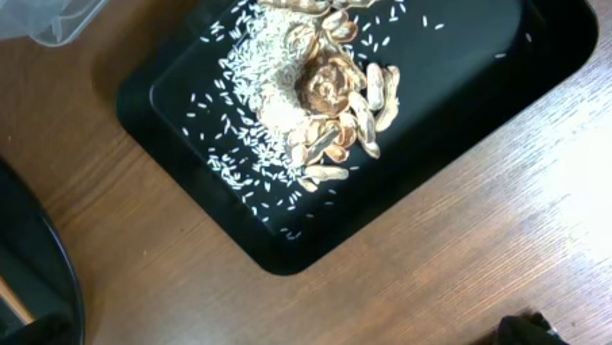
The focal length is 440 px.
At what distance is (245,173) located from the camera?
0.345 m

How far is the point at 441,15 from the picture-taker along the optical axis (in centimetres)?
30.2

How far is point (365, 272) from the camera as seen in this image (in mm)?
373

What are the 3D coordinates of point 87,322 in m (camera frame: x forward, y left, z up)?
(0.406, 0.210, -0.144)

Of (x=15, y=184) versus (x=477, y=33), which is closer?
(x=477, y=33)

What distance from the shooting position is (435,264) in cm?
36.8

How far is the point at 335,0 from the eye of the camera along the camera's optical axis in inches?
11.79

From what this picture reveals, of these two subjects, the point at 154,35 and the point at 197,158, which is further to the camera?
the point at 197,158

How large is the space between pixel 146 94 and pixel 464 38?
0.758 feet

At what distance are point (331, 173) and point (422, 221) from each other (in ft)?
0.274

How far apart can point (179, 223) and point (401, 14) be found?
0.781ft

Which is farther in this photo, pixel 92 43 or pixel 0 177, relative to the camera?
pixel 0 177

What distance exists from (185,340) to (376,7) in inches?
13.06

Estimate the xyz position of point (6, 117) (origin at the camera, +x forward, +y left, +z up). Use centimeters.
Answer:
(34.3, 24.5, 4.5)

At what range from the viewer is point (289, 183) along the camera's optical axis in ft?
1.135

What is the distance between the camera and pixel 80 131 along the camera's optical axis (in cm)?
34.4

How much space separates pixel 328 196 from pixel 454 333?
170mm

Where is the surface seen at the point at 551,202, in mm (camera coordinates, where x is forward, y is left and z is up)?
(346, -189, -23)

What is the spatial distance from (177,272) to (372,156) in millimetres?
198

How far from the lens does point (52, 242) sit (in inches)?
14.56

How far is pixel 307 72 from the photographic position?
0.301 metres
